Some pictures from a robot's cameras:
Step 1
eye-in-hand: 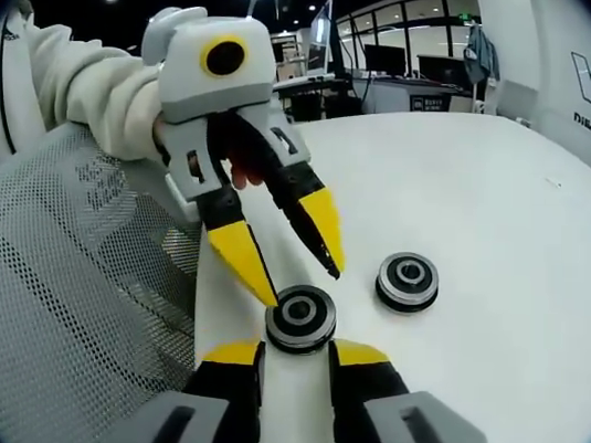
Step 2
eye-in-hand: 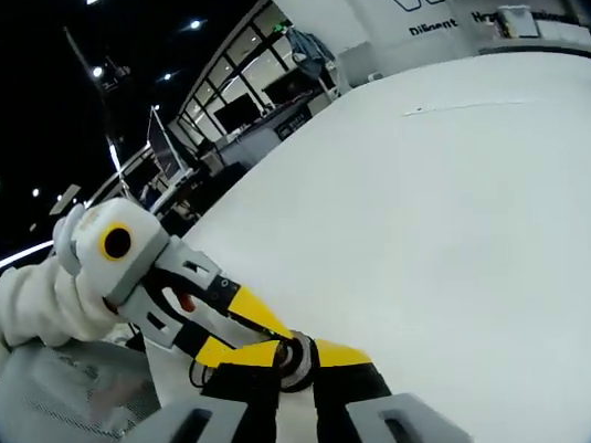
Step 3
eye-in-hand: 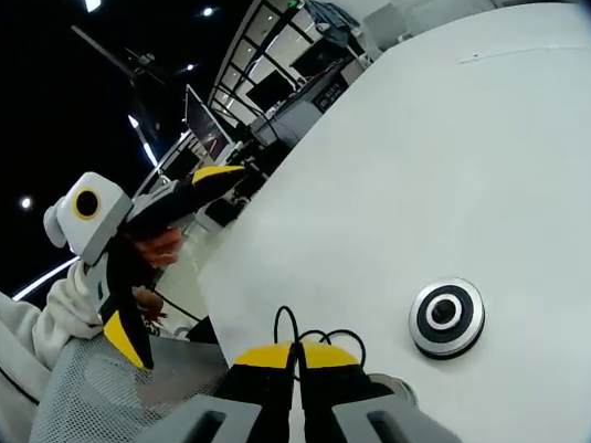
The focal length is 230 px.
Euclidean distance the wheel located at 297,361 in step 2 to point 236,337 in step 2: 9.4cm.
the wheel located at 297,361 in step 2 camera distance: 12.4cm.
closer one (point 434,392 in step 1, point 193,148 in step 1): Point 434,392 in step 1.
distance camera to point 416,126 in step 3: 25.7cm.
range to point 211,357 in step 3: 24.6cm.
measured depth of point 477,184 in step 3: 14.1cm.
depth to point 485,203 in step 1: 21.1cm.
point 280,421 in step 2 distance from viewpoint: 11.0cm.
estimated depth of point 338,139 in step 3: 42.9cm.
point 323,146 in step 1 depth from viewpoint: 39.9cm.
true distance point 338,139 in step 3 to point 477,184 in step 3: 32.0cm.
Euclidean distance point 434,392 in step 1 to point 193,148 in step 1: 20.1cm.
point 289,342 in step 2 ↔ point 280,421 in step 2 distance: 5.8cm.
